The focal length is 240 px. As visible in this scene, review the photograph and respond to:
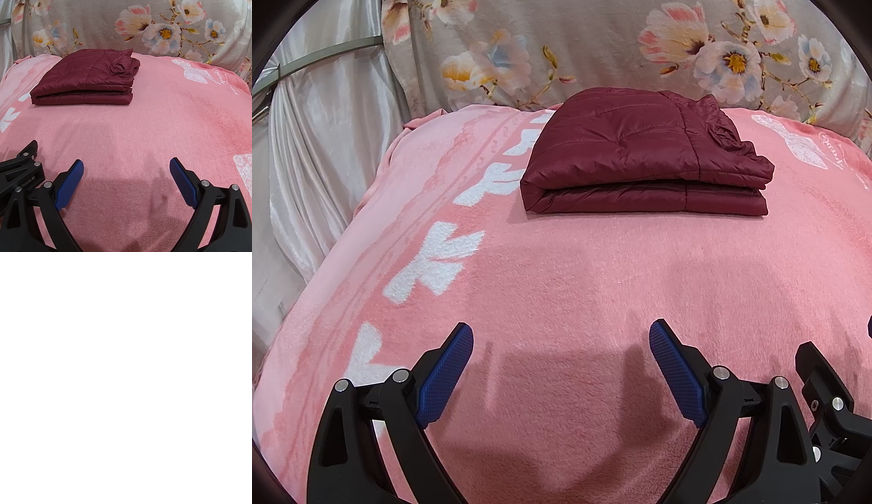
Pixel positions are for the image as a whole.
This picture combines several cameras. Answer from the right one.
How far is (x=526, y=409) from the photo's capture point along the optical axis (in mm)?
117

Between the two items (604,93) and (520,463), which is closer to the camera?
(520,463)

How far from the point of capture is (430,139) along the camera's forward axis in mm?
430

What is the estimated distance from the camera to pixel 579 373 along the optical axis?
0.127 metres

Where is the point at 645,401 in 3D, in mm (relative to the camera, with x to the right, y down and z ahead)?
(44, 76, 108)

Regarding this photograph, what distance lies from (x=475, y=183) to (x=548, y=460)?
0.341m

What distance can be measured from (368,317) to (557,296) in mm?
200

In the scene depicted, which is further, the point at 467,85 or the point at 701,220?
the point at 467,85

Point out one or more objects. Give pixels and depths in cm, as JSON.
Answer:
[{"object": "pink blanket", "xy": [582, 280], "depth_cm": 17.3}, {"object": "folded maroon jacket", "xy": [644, 156], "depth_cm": 18.4}]

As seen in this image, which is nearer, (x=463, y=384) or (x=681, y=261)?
(x=463, y=384)

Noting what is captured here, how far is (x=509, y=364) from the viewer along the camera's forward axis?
13.8 centimetres

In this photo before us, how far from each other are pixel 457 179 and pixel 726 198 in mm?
379

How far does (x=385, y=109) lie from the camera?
1.356 ft

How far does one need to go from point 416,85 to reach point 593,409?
0.775 meters

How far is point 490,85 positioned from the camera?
1.665ft

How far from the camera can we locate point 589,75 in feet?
1.507

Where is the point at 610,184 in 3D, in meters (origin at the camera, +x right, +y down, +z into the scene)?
(0.042, -0.067, 0.203)

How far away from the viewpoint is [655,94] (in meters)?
0.262
